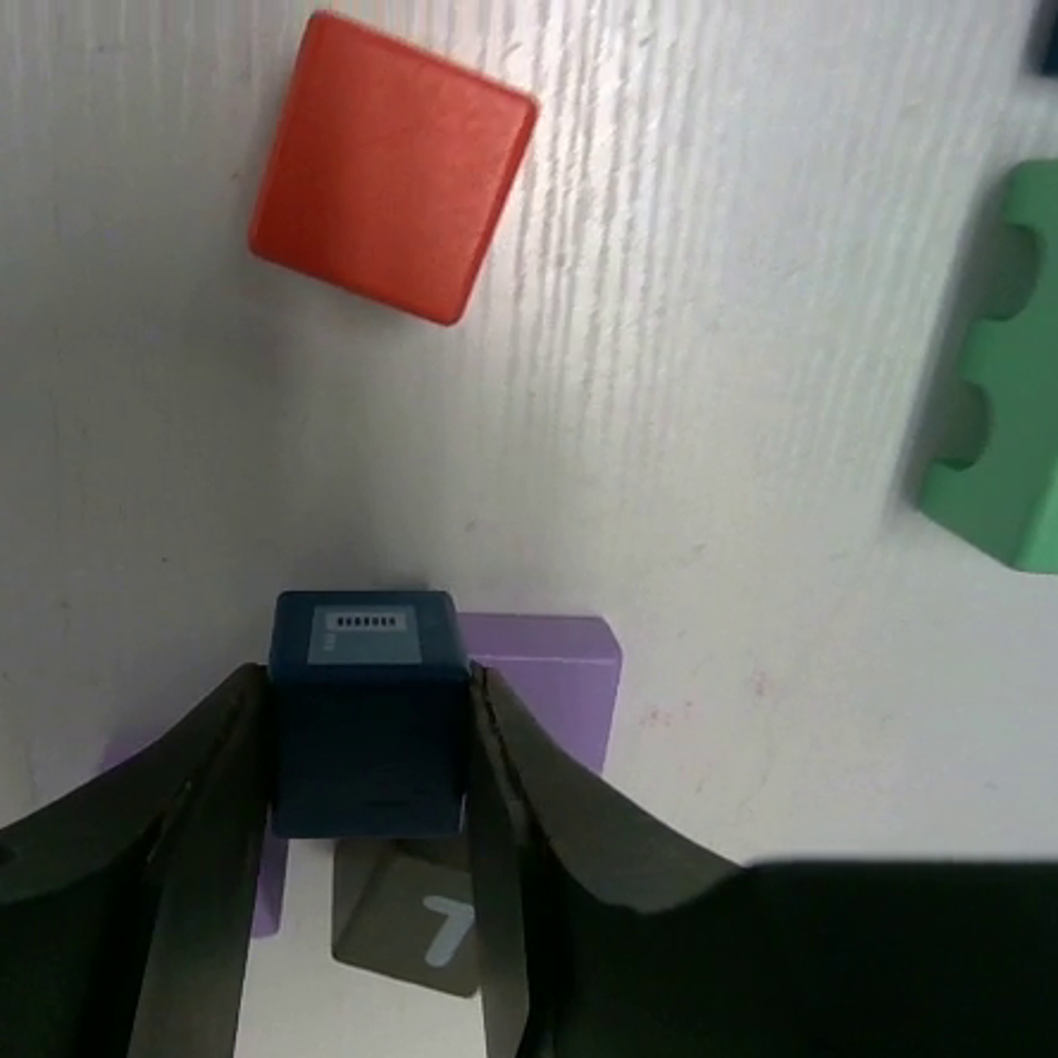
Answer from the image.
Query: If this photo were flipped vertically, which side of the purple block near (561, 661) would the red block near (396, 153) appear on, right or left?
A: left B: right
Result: A: left
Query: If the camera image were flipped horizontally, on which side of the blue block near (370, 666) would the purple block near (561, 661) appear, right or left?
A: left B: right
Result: A: left
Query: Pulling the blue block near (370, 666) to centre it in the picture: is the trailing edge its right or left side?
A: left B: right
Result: A: left
